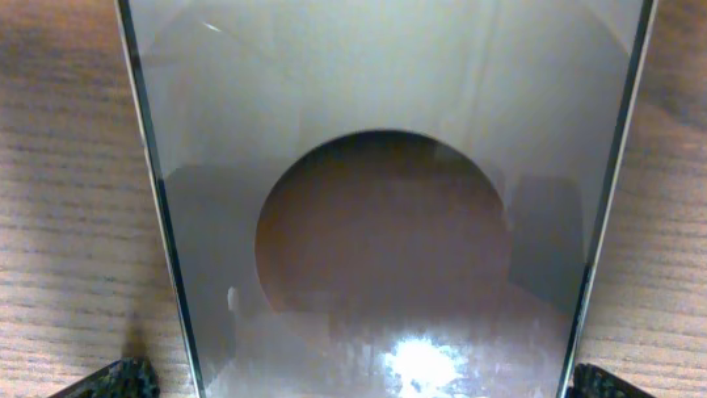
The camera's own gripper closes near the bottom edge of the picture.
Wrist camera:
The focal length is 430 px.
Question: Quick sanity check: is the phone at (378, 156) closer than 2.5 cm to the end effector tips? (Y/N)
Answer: N

